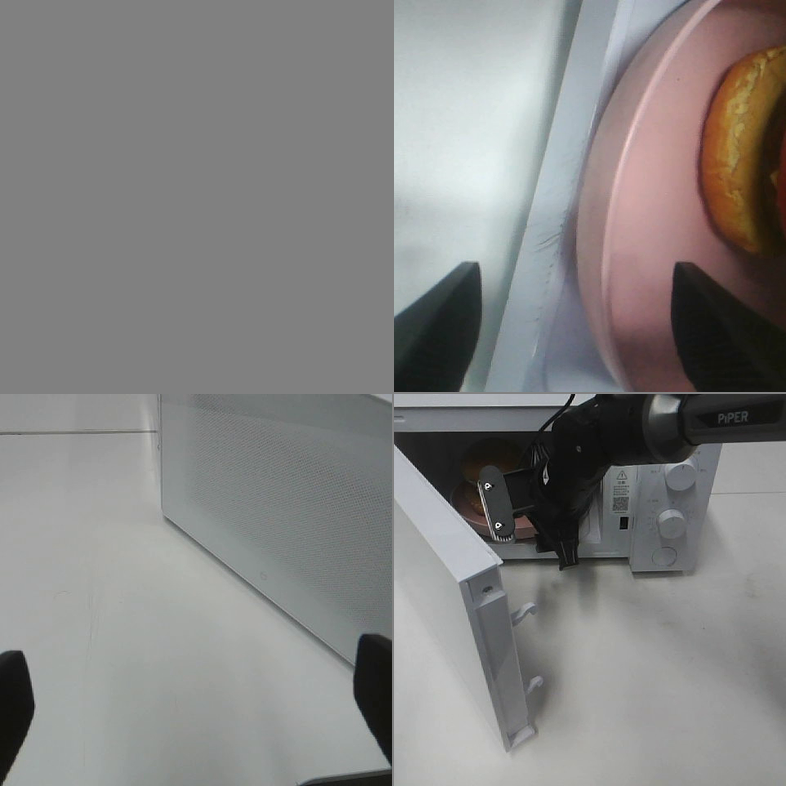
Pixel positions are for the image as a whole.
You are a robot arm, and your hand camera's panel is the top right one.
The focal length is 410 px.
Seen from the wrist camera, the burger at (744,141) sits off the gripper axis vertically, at 20 millimetres up.
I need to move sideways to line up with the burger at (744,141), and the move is 80 millimetres right.
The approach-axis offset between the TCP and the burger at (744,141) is 89 millimetres.
